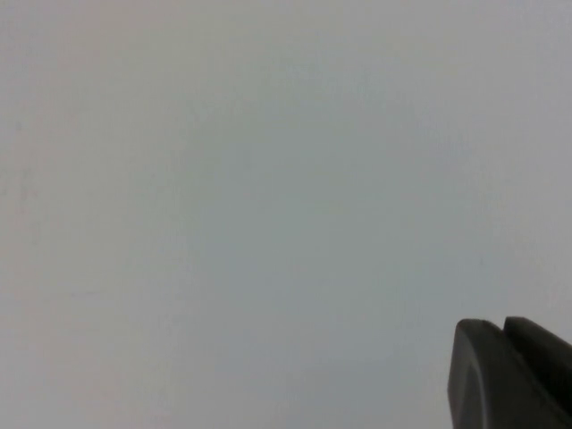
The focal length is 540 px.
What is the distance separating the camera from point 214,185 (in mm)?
666

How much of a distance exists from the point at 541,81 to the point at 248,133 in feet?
1.140

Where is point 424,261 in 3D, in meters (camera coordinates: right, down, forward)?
(0.167, 0.051, 0.663)

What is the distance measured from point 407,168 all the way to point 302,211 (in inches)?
5.36

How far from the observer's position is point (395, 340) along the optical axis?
0.672 m

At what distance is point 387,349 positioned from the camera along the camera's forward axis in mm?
674

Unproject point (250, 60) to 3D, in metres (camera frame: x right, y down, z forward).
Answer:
(-0.044, -0.191, 0.651)

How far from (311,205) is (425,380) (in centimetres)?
25.8

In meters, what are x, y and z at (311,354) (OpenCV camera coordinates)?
(0.029, 0.168, 0.678)

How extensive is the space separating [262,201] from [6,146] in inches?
12.54

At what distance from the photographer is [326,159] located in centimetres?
65.8

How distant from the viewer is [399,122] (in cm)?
65.0

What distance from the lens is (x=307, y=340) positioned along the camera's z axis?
2.221 feet

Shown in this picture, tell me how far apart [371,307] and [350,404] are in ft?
0.412

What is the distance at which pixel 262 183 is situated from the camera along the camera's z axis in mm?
664

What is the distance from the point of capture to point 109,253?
676 millimetres

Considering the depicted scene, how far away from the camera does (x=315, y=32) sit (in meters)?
0.647

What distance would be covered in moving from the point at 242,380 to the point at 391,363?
18.6cm
